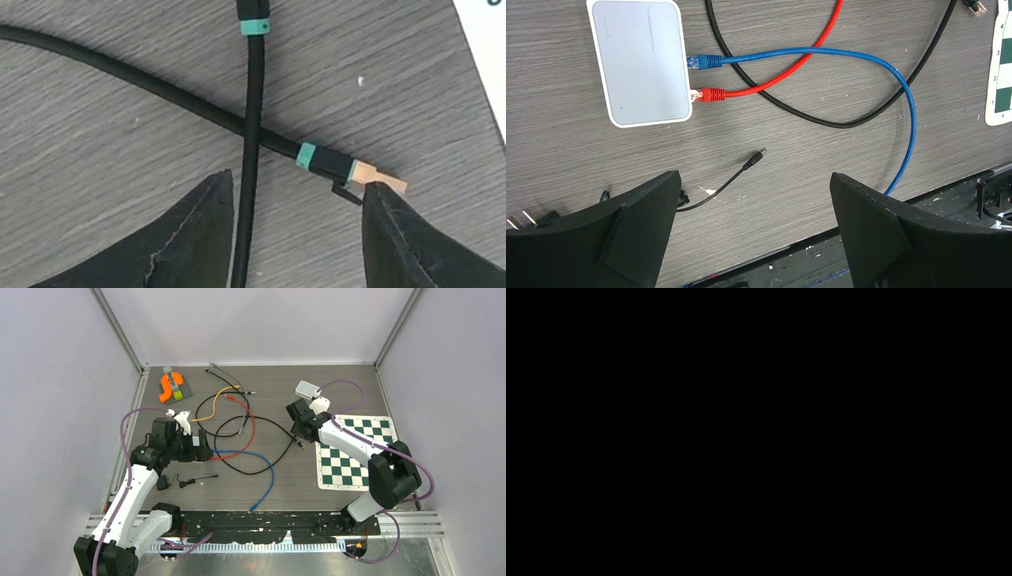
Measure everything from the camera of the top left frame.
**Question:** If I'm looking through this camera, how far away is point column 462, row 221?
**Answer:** 21.9 centimetres

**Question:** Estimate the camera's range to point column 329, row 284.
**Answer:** 23.7 centimetres

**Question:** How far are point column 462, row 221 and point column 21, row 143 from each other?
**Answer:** 18.9 centimetres

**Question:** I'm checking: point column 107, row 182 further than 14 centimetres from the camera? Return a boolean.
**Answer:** True

